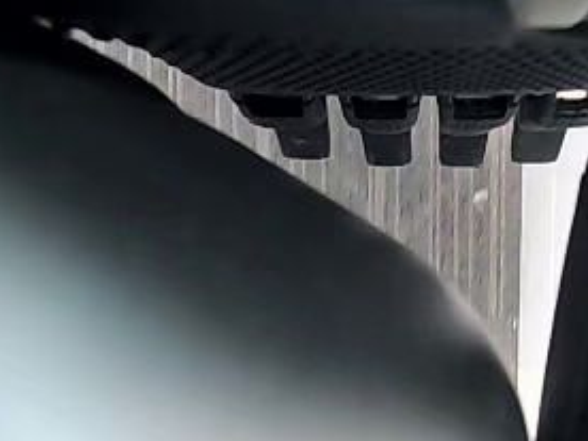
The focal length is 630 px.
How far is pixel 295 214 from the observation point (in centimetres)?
7.4

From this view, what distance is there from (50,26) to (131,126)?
15 millimetres

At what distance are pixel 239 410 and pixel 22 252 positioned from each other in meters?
0.023

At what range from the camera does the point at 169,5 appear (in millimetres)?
65

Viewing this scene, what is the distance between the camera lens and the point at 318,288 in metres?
0.069

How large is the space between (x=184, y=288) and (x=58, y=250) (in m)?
0.011

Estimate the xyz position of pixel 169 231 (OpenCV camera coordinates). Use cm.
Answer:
(-1.2, 0.1, 6.5)

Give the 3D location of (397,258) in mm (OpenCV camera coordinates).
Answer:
(13, 5, 78)

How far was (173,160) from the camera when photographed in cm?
7.0

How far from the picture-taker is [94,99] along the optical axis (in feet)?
0.229

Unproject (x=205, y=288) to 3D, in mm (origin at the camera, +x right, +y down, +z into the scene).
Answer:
(-8, 7, 63)

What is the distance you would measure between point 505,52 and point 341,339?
36 millimetres

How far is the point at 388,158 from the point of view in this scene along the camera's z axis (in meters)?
0.144

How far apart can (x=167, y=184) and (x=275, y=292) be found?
0.015 meters

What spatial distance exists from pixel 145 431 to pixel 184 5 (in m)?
0.039

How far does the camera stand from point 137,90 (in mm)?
75

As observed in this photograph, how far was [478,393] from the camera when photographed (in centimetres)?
6.9

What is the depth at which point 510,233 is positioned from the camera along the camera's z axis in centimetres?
65.8
